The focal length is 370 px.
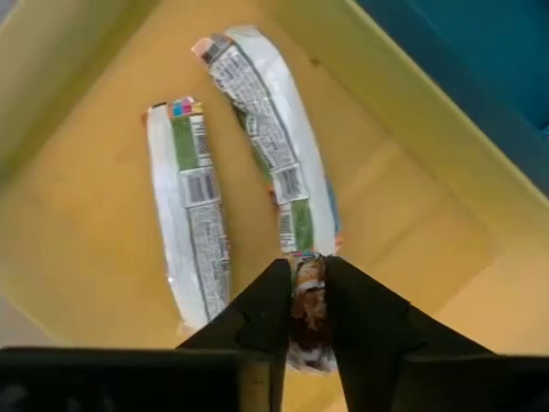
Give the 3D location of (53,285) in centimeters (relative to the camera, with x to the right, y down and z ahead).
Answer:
(-11.6, 4.2, 18.9)

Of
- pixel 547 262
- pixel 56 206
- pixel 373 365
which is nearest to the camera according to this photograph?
pixel 373 365

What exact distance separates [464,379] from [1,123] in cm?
20.8

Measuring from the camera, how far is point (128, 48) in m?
0.195

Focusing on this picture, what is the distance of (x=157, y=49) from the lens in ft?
0.646

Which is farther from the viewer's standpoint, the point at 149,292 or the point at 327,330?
the point at 149,292

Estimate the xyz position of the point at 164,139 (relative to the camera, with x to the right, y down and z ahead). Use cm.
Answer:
(-5.7, -3.4, 18.8)

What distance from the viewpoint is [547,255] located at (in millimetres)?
178

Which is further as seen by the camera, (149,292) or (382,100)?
(149,292)

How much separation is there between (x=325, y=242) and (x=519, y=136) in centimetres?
9.7

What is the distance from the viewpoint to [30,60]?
15.8cm

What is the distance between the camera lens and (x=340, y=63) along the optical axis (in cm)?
18.6

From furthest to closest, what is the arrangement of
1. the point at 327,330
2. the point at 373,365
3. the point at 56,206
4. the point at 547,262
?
the point at 56,206 > the point at 547,262 > the point at 327,330 > the point at 373,365

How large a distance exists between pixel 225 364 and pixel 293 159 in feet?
0.523

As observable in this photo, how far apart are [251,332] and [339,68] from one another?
163 millimetres

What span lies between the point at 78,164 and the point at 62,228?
0.126 feet

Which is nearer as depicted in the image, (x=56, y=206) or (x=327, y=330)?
(x=327, y=330)

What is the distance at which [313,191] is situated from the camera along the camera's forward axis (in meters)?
0.190

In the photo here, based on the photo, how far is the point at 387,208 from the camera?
8.38 inches

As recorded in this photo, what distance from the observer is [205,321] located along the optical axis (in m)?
0.198

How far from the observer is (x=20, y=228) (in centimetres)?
19.3

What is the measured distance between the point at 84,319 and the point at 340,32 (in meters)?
0.189

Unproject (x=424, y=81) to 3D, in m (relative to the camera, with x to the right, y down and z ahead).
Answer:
(0.058, -0.048, 0.146)
